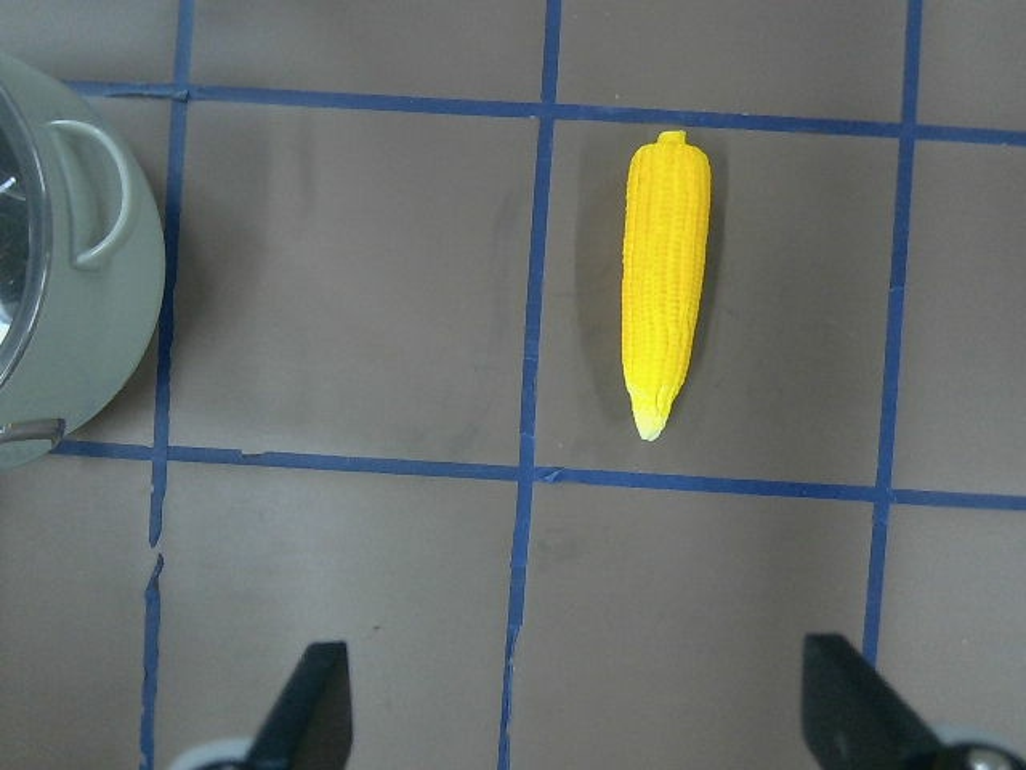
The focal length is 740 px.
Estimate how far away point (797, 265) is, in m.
0.488
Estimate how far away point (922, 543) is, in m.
0.494
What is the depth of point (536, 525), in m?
0.497
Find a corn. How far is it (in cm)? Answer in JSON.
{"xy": [670, 177], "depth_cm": 44.5}
